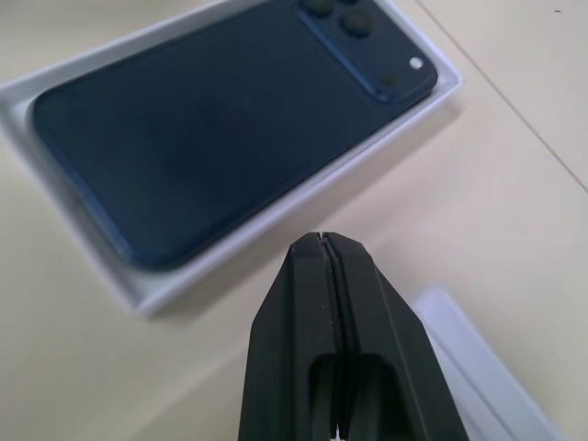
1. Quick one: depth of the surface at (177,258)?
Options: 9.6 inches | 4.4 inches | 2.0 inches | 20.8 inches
4.4 inches
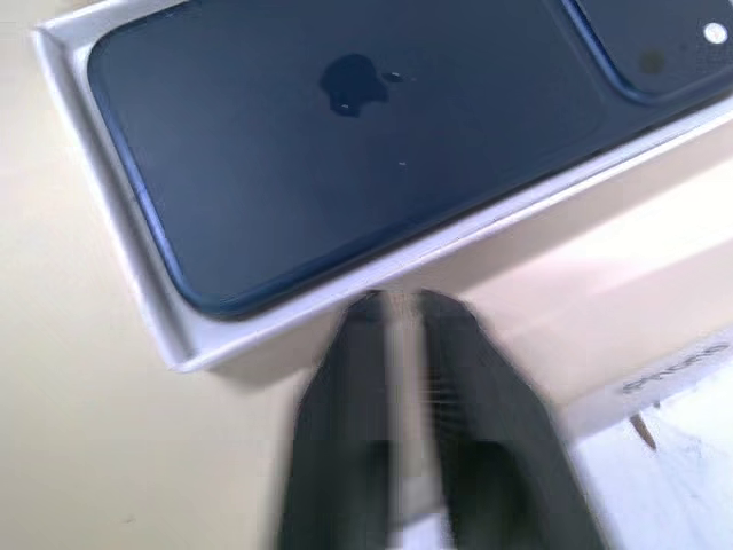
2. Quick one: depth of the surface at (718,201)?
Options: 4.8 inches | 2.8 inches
4.8 inches
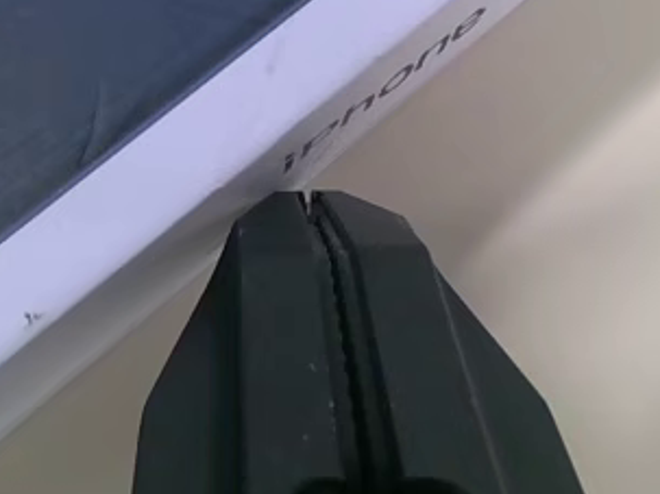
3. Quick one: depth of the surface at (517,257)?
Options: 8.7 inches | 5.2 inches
5.2 inches
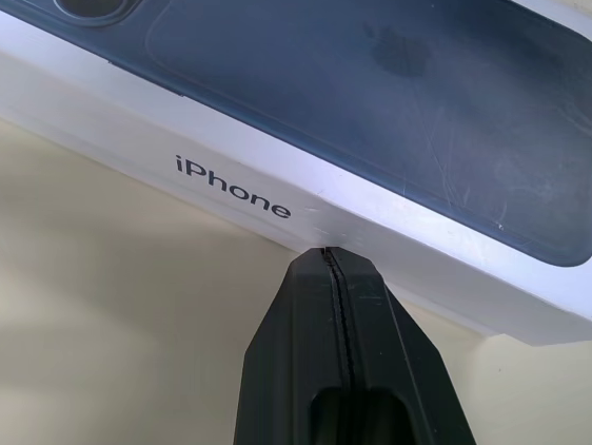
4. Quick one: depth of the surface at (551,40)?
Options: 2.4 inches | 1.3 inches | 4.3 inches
4.3 inches
